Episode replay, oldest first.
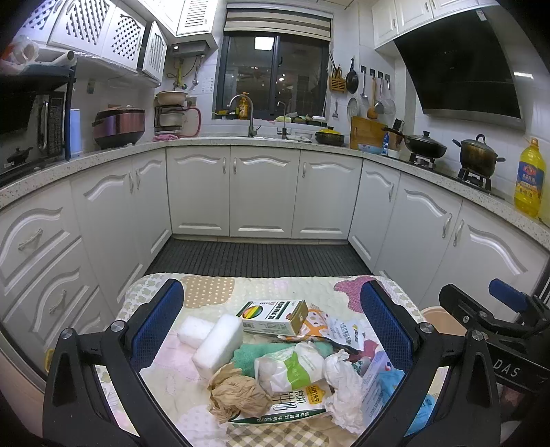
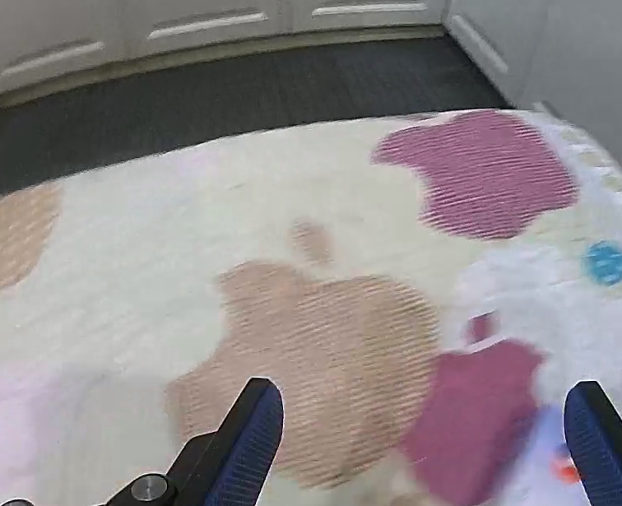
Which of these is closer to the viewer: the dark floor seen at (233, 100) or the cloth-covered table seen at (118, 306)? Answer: cloth-covered table
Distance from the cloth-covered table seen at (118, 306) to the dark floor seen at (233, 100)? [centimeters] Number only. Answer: 106.3
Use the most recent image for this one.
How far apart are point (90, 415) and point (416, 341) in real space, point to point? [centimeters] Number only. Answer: 16.0
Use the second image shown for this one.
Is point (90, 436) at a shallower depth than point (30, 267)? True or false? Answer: True.
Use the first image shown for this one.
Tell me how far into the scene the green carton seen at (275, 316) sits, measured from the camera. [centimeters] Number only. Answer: 27.4
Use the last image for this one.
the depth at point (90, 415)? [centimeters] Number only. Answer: 21.3
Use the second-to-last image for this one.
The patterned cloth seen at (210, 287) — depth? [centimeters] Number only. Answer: 39.6
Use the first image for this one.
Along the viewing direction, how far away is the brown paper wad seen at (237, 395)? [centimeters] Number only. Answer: 14.7
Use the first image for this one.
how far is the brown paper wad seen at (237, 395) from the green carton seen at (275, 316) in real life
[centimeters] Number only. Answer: 13.6
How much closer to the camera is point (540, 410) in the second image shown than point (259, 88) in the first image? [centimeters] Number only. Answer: 151.6
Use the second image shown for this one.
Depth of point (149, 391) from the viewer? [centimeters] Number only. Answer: 22.1
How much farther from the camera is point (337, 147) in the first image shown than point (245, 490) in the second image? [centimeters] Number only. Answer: 124.2
